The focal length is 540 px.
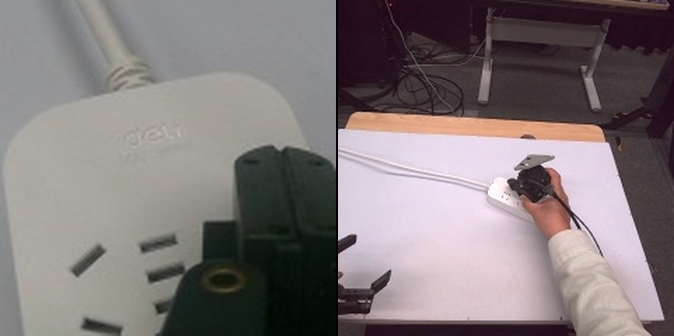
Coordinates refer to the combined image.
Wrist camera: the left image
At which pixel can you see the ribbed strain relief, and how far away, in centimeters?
[122, 72], 14.0 centimeters

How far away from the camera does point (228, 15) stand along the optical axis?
0.587ft

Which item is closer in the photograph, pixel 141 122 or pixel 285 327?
pixel 285 327

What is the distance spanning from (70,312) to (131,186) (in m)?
0.028

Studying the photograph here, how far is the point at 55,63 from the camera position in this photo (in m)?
0.170

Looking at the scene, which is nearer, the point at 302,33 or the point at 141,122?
the point at 141,122

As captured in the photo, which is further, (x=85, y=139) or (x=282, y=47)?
(x=282, y=47)

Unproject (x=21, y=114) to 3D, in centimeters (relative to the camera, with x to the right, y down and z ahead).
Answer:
(-4.2, -1.6, 16.1)

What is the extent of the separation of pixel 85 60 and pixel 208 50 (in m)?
0.039

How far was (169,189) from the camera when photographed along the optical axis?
11.2 centimetres

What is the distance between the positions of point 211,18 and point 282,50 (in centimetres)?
2.7

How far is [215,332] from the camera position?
2.44 inches

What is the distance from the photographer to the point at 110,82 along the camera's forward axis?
0.141 m

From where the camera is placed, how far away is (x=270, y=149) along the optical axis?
10.8cm

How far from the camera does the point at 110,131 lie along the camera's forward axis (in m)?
0.119

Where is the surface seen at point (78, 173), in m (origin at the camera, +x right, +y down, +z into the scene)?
(-0.019, 0.001, 0.115)

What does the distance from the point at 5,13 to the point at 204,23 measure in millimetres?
65

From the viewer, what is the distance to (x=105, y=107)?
0.123m
